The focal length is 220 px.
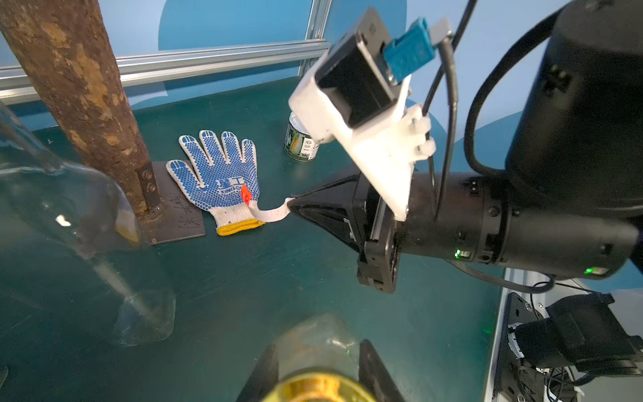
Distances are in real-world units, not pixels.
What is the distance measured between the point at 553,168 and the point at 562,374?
1.544 ft

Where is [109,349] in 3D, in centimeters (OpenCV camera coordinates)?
(-20.8, 12.1, 22.4)

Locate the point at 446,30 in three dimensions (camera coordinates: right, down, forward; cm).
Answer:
(4.7, -6.4, 8.2)

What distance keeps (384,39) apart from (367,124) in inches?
1.27

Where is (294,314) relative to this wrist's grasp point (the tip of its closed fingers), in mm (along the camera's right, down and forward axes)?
(-30, 68, 204)

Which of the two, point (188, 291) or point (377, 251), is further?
point (188, 291)

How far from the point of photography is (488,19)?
1.389ft

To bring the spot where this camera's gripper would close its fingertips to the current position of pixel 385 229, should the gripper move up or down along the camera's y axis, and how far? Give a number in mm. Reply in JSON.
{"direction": "up", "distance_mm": 44}

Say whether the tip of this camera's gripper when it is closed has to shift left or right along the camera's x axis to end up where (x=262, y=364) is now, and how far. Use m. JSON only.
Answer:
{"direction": "left", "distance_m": 0.019}

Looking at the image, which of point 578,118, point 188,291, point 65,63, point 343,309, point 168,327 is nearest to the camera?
point 578,118

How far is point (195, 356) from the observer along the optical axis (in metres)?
0.24

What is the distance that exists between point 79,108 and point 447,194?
276 millimetres

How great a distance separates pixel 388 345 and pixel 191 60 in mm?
544

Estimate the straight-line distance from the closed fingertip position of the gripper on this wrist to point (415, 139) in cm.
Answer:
10.3

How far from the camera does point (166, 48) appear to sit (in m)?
0.39

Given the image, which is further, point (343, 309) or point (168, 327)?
point (343, 309)

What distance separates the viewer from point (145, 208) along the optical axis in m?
0.29

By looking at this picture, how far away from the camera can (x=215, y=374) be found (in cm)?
24.0

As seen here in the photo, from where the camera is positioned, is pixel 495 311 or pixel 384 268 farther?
pixel 495 311

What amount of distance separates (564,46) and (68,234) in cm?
21.7

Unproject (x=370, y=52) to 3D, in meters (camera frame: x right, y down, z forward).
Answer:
(0.021, -0.060, 0.086)

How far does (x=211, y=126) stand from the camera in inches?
16.90

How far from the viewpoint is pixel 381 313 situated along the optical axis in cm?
33.9

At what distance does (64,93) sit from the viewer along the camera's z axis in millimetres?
165

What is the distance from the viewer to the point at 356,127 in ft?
0.35

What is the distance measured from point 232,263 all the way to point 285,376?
0.25 metres

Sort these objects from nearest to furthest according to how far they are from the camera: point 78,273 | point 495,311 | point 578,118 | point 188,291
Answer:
point 578,118
point 78,273
point 188,291
point 495,311
